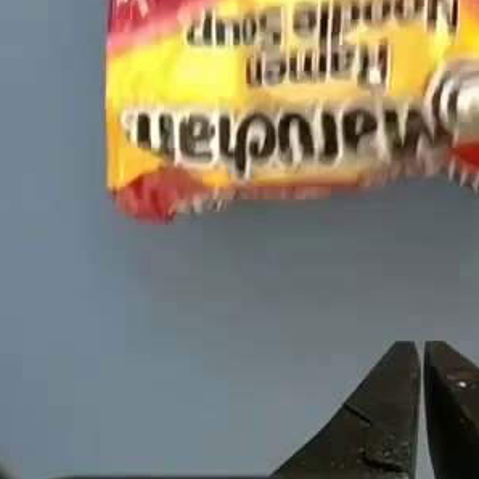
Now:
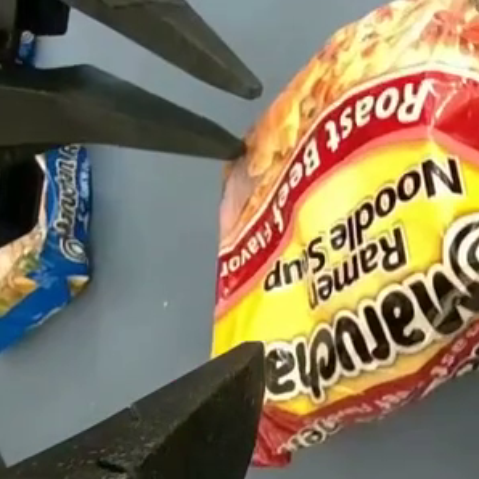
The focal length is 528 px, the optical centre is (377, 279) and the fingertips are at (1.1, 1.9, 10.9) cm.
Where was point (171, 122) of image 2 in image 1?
out of view
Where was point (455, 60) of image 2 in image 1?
out of view
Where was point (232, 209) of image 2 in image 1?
out of view
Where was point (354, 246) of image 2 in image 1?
[325, 44]
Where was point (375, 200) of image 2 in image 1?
[365, 1]
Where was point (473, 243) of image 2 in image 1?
[456, 88]
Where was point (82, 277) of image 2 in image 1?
out of view
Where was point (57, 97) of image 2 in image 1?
out of view
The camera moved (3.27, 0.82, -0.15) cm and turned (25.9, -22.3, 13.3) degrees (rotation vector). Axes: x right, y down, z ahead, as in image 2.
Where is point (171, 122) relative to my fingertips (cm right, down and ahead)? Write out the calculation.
Same point in image 1: out of view, so can't triangulate
Depth ≈ 15.6 cm
Right of the camera = (x − centre x) × depth / focal length = (171 − 377) × 15.6 / 528 = -6.1 cm
Down from the camera = (y − centre y) × depth / focal length = (122 − 279) × 15.6 / 528 = -4.6 cm
Offset = (right, down, depth) − fingertips = (-6.1, -4.6, 15.6) − (1.1, 1.9, 10.9) = (-7.2, -6.5, 4.7) cm
Between the fingers? no
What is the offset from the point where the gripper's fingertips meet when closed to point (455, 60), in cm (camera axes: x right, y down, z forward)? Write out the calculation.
Same point in image 1: out of view, so can't triangulate
Depth ≈ 10.9 cm
Right of the camera = (x − centre x) × depth / focal length = (455 − 377) × 10.9 / 528 = 1.6 cm
Down from the camera = (y − centre y) × depth / focal length = (60 − 279) × 10.9 / 528 = -4.5 cm
Offset = (right, down, depth) − fingertips = (1.6, -4.5, 10.9) − (1.1, 1.9, 10.9) = (0.5, -6.4, 0.0) cm
Between the fingers? no
